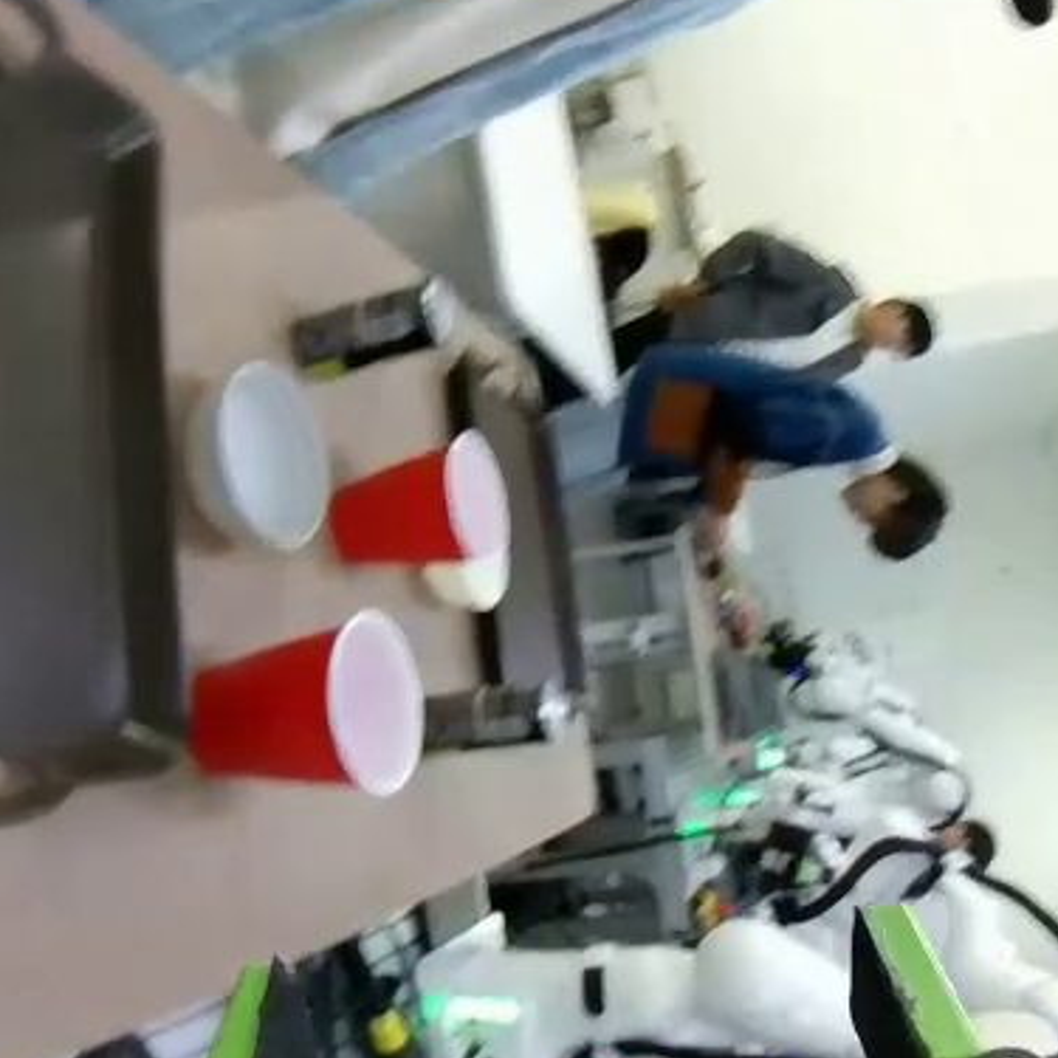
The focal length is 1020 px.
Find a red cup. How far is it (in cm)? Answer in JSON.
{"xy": [430, 509], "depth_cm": 72.0}
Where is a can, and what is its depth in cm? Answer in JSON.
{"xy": [373, 331], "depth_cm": 70.2}
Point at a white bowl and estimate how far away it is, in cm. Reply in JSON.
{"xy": [260, 472], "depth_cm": 62.9}
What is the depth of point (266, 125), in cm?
78.8
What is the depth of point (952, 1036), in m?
0.097
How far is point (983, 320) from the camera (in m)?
4.117
